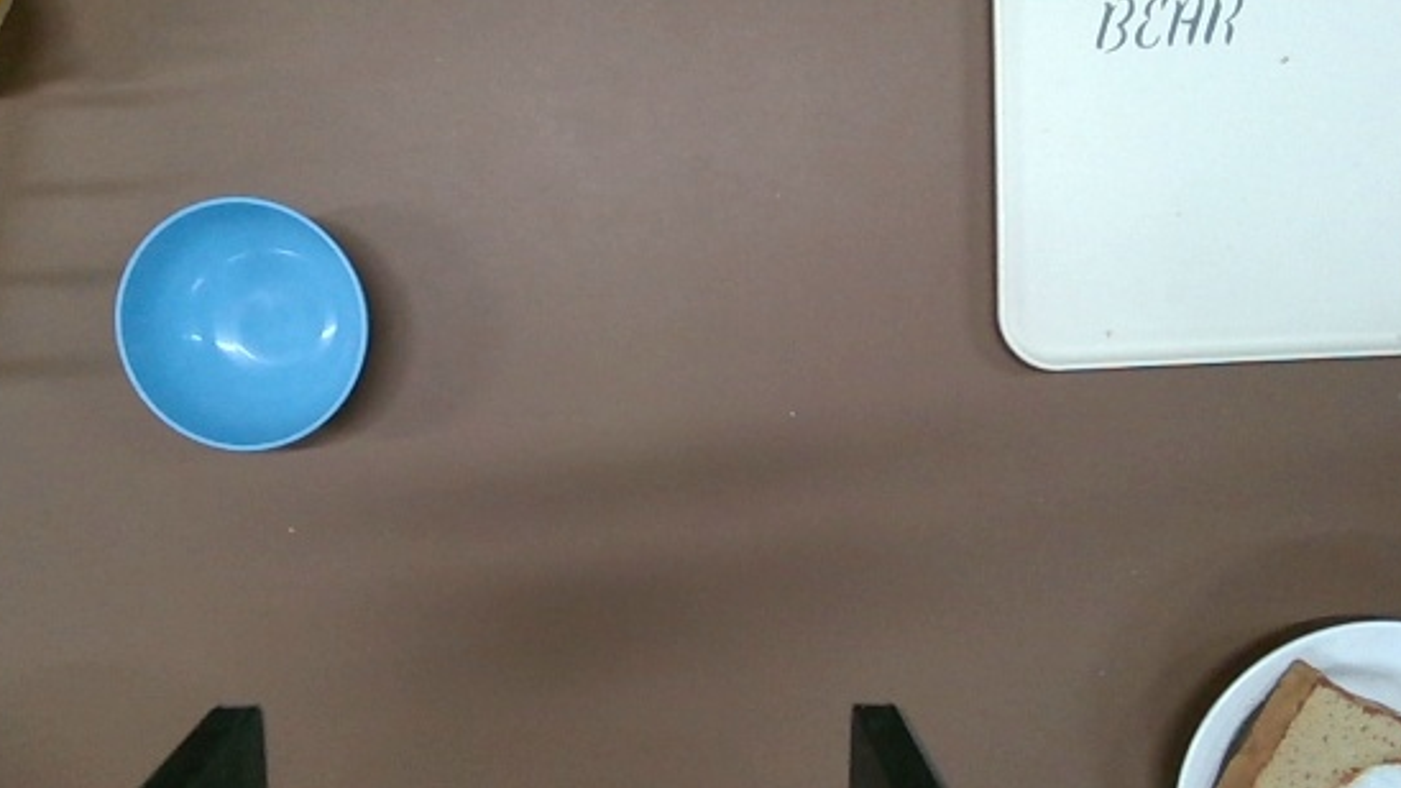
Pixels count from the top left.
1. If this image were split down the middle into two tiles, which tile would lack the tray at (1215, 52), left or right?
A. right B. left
B
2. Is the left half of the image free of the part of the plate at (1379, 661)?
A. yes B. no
A
